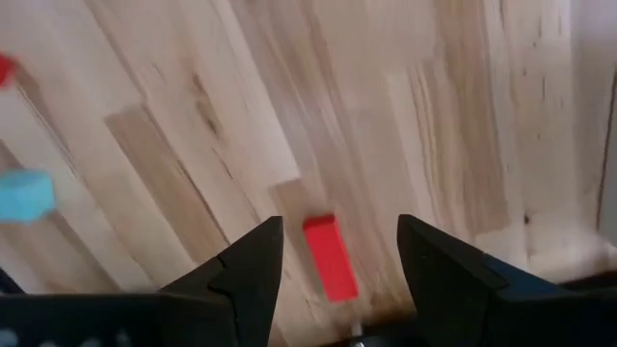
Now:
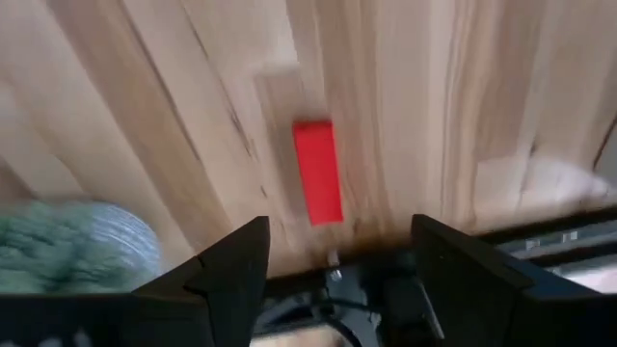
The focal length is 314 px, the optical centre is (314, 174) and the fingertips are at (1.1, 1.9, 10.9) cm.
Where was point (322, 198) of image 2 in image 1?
[337, 277]
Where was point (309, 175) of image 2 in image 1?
[322, 260]
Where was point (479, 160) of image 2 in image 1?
[475, 233]
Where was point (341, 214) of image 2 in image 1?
[356, 289]
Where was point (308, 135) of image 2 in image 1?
[315, 228]
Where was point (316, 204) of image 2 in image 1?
[332, 283]
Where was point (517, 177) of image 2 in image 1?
[519, 245]
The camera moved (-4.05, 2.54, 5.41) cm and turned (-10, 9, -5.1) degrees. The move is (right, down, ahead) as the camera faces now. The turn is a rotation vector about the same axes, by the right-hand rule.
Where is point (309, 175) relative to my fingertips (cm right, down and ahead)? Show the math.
Same point in image 1: (322, 260)
Lens distortion: small
Corrected for the turn = (322, 260) rotated by (10, -9, 5.1) degrees = (268, 202)
Disparity in x = 268 - 309 = -41 px
Pixels from centre = 268 - 314 = -46 px
Depth = (focal length * move right - pixels from centre * move ahead) / disparity = (314 * (-4.05) - (-46) * 5.41) / (-41) = (-1271.7 - (-248.86)) / (-41) = -1022.84 / (-41) = 24.9 cm
Right of the camera = (x - centre x) * depth / focal length = (309 - 314) * 24.9 / 314 = -0.4 cm
Down from the camera = (y - centre y) * depth / focal length = (175 - 174) * 24.9 / 314 = 0.1 cm
From the fingertips = (right, down, depth) - fingertips = (-0.4, 0.1, 24.9) - (1.1, 1.9, 10.9) = (-1.5, -1.8, 14.0) cm
Between the fingers? no
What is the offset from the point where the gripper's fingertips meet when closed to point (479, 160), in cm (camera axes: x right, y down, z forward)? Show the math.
Same point in image 1: (475, 233)
Lens distortion: small
Corrected for the turn = (475, 233) rotated by (10, -9, 5.1) degrees = (411, 186)
Disparity in x = 411 - 479 = -68 px
Pixels from centre = 411 - 314 = 97 px
Depth = (focal length * move right - pixels from centre * move ahead) / disparity = (314 * (-4.05) - 97 * 5.41) / (-68) = (-1271.7 - 524.77) / (-68) = -1796.47 / (-68) = 26.4 cm
Right of the camera: about 14.0 cm
Down from the camera: about -1.2 cm
From the fingertips = (right, down, depth) - fingertips = (14.0, -1.2, 26.4) - (1.1, 1.9, 10.9) = (12.9, -3.1, 15.5) cm
Between the fingers? no
